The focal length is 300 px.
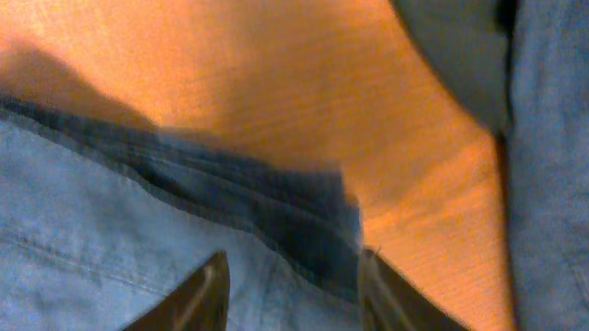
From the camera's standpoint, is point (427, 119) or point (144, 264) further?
point (427, 119)

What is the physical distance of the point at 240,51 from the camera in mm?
184

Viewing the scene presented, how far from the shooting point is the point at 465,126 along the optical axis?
0.20 metres

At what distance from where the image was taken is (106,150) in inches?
6.60

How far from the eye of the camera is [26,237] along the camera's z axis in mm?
158

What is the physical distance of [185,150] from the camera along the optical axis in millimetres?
175

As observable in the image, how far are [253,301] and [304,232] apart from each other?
49 mm

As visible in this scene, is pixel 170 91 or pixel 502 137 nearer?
pixel 170 91

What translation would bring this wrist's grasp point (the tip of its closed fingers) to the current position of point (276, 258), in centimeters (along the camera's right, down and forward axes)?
(-0.9, 2.1, 8.1)

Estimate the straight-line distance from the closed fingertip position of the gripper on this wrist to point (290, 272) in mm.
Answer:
86

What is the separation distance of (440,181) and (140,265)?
19.1cm

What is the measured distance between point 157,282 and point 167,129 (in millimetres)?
87

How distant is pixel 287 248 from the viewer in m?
0.18

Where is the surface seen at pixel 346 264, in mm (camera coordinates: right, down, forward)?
(33, 61, 182)

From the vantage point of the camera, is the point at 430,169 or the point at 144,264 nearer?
the point at 144,264

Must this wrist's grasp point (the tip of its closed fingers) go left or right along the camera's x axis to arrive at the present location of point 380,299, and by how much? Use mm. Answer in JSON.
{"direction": "right", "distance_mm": 21}

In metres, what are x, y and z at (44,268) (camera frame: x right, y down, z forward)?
(-0.133, 0.056, 0.159)

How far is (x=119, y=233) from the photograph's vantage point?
165 mm

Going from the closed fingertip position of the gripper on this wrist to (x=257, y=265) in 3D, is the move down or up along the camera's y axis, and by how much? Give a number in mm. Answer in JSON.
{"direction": "down", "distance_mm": 24}

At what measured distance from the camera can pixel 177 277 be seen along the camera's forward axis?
0.547 ft

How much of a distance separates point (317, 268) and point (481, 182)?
12.7 cm

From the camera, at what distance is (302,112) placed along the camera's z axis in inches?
7.36

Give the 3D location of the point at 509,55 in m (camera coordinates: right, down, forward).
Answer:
(0.142, -0.071, 0.193)

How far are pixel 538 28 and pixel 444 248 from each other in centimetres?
15.1
